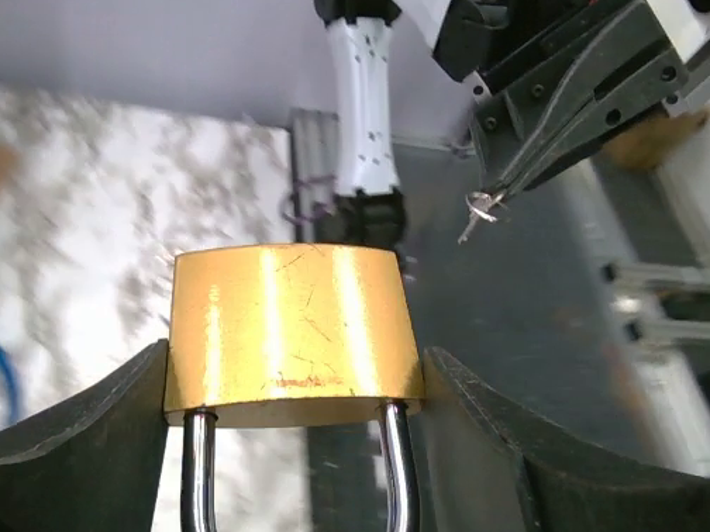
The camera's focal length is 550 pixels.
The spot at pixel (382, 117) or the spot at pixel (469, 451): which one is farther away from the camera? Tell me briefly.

The spot at pixel (382, 117) is deeper.

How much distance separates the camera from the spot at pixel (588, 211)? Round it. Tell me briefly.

40 inches from the camera.

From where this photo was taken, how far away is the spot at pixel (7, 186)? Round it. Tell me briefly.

It's about 27 inches away.

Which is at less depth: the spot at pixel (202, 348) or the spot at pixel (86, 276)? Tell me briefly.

The nearer one is the spot at pixel (202, 348).

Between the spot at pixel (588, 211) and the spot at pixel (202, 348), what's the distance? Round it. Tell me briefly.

I get 40 inches.

